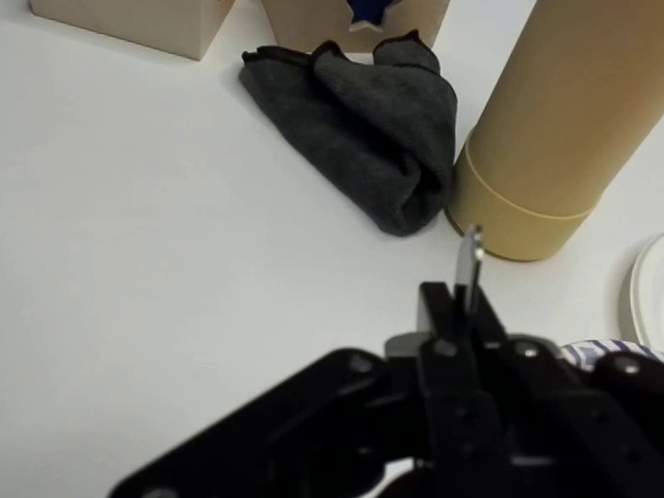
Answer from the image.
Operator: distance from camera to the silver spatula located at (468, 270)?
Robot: 0.156 m.
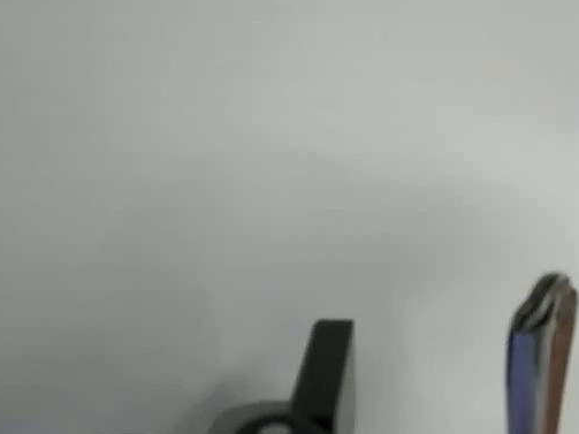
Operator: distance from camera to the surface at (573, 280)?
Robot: 0.231 m.
